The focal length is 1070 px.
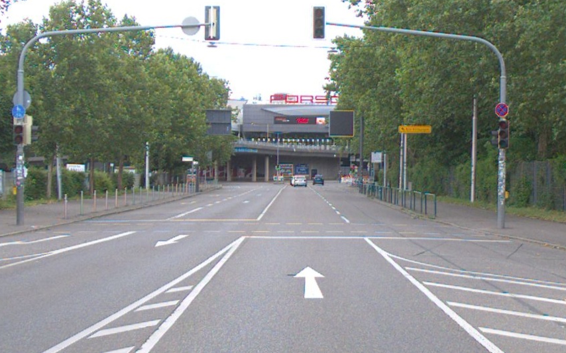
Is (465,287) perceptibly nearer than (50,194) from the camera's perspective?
Yes

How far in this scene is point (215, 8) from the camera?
3372 centimetres

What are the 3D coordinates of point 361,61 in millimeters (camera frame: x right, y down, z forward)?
(5328, -7431, 72061)

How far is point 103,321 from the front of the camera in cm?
1166

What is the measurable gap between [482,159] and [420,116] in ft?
13.6

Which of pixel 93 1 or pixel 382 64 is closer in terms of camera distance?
pixel 93 1

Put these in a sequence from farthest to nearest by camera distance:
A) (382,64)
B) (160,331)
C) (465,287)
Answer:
(382,64), (465,287), (160,331)

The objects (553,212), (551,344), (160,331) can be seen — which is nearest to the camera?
(551,344)

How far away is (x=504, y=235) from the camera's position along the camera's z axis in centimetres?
3024

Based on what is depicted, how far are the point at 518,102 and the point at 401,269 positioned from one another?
22004 millimetres

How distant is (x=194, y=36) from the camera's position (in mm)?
33535

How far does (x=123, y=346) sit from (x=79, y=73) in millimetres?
44695

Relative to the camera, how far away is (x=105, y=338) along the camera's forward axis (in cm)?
1050

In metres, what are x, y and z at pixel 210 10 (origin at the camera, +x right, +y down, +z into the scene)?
(-2.28, -4.98, 33.70)

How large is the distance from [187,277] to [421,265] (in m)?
4.64

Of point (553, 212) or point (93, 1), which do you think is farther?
point (93, 1)

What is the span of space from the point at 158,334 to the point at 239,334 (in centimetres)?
82

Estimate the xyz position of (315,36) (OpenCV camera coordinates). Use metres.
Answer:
(1.01, -4.12, 33.13)

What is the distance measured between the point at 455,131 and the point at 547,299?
5108cm

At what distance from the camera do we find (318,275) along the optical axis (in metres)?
17.1

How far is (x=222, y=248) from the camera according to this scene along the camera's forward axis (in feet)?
77.2

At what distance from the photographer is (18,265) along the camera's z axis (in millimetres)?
18983

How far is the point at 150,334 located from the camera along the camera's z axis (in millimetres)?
10770
